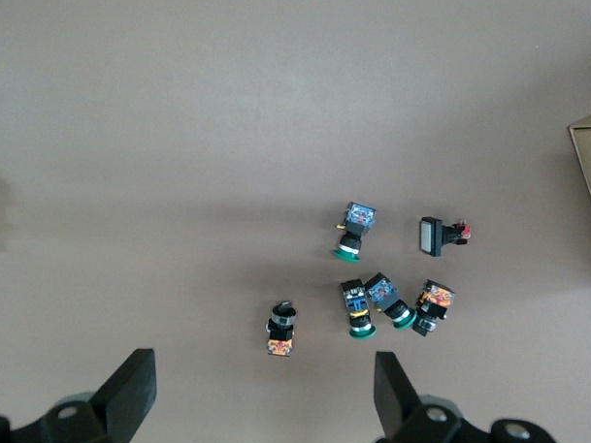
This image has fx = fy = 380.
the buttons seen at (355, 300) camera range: 523 mm
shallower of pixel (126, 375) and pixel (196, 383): Pixel (126, 375)
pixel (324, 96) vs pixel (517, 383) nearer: Pixel (324, 96)
